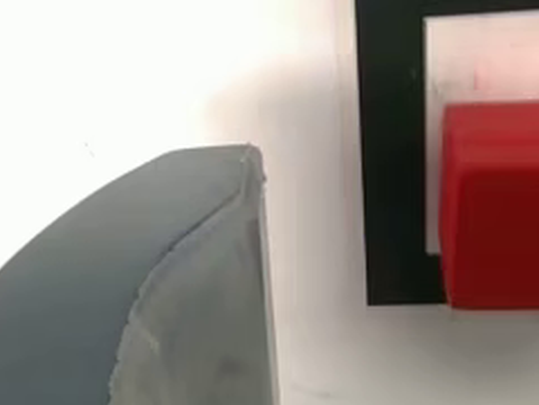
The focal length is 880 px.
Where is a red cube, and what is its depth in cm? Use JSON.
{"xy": [535, 172], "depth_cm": 20.0}
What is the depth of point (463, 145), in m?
0.212
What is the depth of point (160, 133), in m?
0.247
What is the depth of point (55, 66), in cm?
24.0
